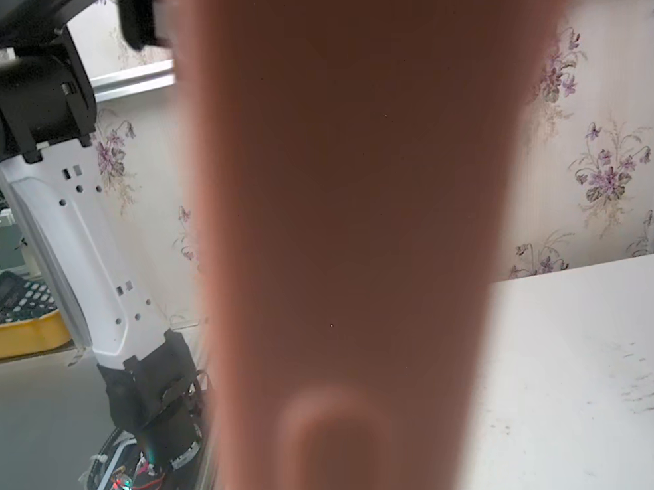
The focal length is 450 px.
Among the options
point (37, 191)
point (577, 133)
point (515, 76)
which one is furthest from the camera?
point (577, 133)

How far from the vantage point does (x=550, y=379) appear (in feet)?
1.689

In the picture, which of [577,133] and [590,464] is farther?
[577,133]

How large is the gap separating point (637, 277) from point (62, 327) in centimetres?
94.2

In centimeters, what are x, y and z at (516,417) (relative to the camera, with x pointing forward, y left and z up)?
(47.2, -20.2, -17.4)

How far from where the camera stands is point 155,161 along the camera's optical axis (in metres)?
0.715

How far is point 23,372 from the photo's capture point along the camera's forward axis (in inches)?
29.39

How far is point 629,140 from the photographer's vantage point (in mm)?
727

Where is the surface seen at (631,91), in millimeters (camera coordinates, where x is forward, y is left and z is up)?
(704, -455, 212)

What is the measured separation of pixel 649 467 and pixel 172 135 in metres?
0.701

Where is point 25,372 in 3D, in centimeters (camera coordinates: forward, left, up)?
(74.4, 52.1, -20.8)

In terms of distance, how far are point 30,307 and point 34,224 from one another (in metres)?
0.517

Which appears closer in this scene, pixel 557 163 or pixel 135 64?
pixel 135 64

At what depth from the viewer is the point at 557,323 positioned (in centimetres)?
60.8

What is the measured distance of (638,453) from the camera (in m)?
0.408

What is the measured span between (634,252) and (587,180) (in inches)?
6.26

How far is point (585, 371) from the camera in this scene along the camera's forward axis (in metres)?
0.516

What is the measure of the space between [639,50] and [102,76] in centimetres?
77.1

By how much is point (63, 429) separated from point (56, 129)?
1.357 ft

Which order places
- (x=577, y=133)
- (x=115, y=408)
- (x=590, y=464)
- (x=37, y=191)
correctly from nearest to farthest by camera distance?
(x=37, y=191) → (x=590, y=464) → (x=115, y=408) → (x=577, y=133)

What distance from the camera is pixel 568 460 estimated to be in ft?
1.361

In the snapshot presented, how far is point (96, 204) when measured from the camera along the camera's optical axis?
39.9 centimetres

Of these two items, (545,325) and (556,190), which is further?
(556,190)
